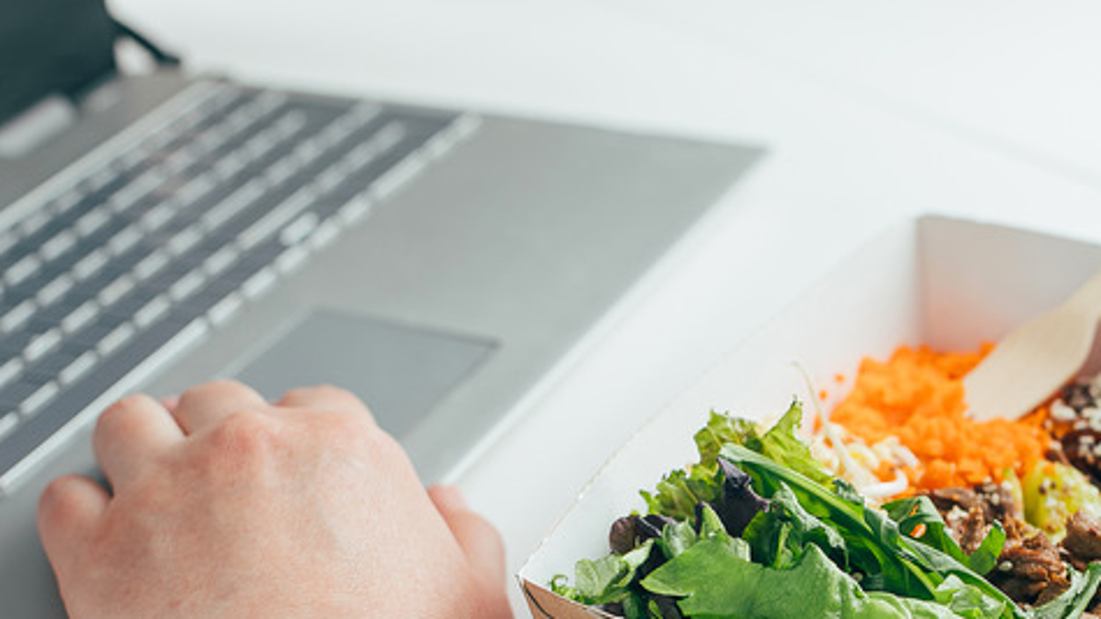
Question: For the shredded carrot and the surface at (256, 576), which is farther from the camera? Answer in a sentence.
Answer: That would be the shredded carrot.

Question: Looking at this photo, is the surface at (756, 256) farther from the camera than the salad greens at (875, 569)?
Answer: yes

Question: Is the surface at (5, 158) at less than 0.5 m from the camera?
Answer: no

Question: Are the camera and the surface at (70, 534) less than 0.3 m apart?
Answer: no

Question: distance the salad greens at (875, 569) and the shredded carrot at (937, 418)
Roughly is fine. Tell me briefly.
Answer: Estimated: 0.10 m.

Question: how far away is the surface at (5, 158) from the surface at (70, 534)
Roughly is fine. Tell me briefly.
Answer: About 0.25 m, straight-line.

